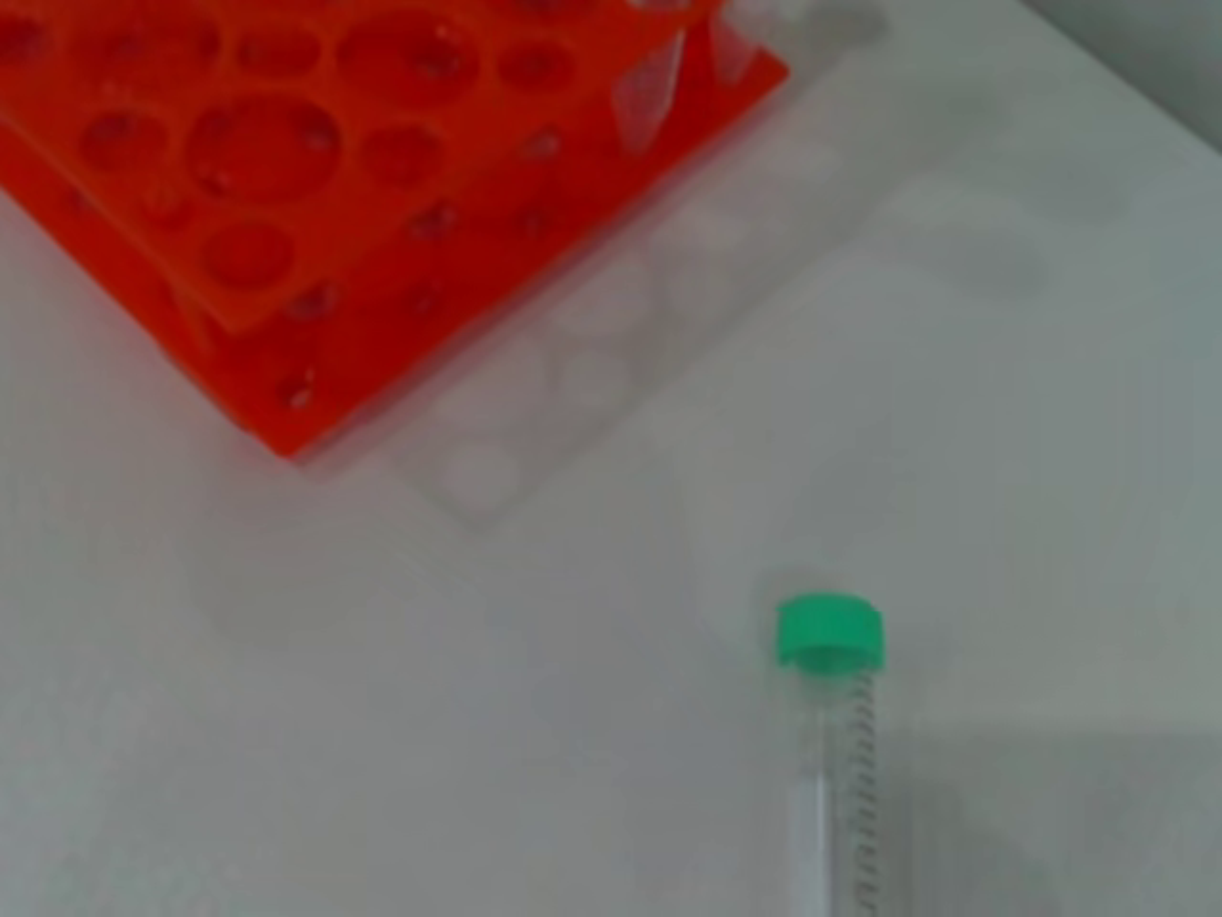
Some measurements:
the cap at 829,631 grasp width	2.4 centimeters
the cap at 829,631 camera distance	25.6 centimeters
